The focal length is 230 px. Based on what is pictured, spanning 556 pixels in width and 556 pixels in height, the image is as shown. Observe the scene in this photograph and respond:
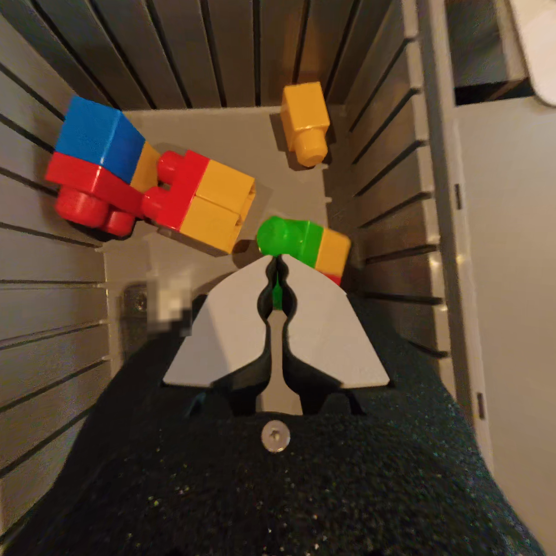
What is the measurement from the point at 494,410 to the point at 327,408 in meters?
0.295

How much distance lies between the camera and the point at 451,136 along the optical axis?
5.21 inches

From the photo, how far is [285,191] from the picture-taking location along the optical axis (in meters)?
0.223

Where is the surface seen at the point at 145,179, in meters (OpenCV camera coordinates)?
(-0.108, -0.081, 0.191)

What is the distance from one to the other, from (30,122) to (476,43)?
409 millimetres

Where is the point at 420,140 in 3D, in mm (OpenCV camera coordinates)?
(86, -83, 141)

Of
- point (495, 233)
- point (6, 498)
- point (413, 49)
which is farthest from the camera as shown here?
point (495, 233)

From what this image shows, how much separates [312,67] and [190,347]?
23.1 centimetres

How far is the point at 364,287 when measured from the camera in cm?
21.9

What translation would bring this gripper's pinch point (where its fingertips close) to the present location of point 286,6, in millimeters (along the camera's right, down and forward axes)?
(6, -159, 4)

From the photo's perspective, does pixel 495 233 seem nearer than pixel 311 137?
No

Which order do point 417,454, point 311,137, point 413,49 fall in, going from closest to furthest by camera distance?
1. point 417,454
2. point 413,49
3. point 311,137

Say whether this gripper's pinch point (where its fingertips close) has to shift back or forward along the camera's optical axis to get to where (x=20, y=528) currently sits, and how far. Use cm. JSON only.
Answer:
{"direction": "back", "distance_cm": 2.0}

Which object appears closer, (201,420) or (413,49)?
(201,420)

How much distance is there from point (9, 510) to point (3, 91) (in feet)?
0.750

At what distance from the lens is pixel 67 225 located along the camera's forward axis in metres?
0.171

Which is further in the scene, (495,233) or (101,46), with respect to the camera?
(495,233)

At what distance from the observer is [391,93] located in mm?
159

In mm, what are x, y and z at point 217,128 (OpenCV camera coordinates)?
(-57, -141, 220)

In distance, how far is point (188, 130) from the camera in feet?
0.714

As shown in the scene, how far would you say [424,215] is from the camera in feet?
0.458

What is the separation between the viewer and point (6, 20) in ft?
0.458

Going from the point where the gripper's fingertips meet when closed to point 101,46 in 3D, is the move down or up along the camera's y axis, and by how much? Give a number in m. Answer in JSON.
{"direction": "up", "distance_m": 0.147}

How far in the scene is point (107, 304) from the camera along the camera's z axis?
0.207 meters

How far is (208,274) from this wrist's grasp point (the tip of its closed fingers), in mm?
96

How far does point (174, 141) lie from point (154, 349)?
0.705 feet

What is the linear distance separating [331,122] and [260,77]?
0.253 feet
